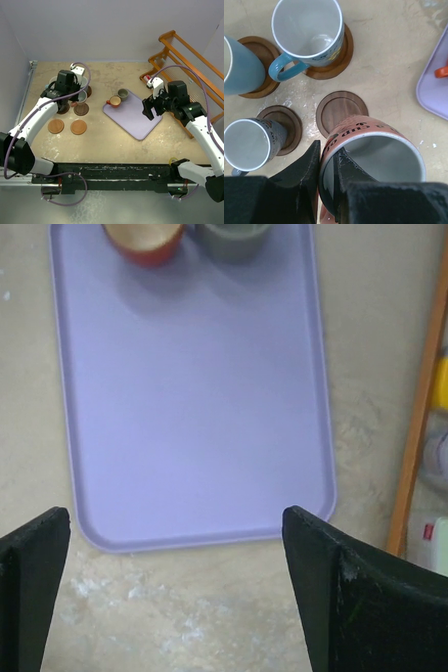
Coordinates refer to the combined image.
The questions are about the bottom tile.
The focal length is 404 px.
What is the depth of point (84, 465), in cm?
34.9
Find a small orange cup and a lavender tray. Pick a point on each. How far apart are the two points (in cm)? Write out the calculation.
Small orange cup: at (140, 239), depth: about 29.2 cm
Lavender tray: at (192, 403), depth: about 34.8 cm
Gap across the image: about 11.8 cm
Depth gap = 34.8 - 29.2 = 5.6 cm
Straight-line distance = sqrt(gap across the image^2 + depth gap^2) = sqrt(11.8^2 + 5.6^2) = 13.1 cm
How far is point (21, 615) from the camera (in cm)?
10.4
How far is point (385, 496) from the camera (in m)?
0.35
